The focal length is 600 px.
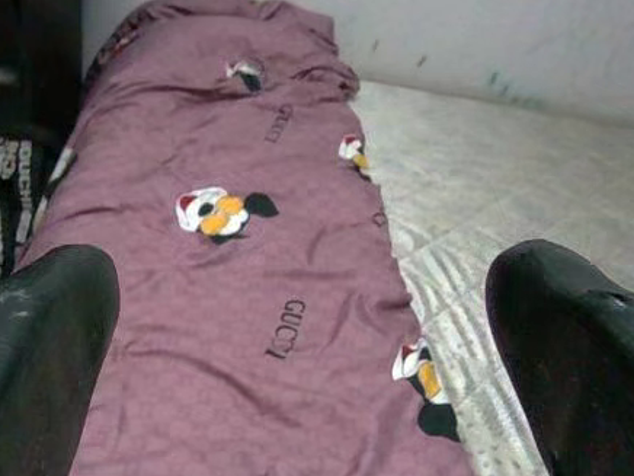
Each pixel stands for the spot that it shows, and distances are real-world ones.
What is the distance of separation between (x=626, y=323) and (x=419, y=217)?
2.758ft

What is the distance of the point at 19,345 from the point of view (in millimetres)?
64

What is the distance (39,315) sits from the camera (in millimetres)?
69

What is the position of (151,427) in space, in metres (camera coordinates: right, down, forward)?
(-0.136, 0.156, 0.477)

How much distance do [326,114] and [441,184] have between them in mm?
239

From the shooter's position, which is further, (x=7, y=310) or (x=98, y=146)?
(x=98, y=146)

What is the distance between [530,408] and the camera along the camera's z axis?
91mm

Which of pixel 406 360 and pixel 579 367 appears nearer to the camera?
pixel 579 367

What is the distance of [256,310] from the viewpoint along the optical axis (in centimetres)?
62.5

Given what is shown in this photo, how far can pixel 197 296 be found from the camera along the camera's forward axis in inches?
24.45

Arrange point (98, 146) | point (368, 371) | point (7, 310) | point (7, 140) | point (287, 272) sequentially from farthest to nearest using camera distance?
1. point (7, 140)
2. point (98, 146)
3. point (287, 272)
4. point (368, 371)
5. point (7, 310)

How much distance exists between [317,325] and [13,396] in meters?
0.57

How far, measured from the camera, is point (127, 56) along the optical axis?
1063 millimetres

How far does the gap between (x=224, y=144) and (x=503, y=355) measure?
837mm

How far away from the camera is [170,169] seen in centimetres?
81.9

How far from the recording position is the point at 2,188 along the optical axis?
1.00 m

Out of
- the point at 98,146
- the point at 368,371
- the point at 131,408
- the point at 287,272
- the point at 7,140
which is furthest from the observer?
the point at 7,140

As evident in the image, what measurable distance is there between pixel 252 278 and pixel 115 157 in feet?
0.98

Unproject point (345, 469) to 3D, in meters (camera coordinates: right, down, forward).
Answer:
(0.022, 0.188, 0.483)

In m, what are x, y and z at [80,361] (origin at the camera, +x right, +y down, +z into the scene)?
(-0.034, 0.018, 0.083)

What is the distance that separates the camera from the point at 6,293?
7.3 cm

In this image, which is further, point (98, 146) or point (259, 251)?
point (98, 146)

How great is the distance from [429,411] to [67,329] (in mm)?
521
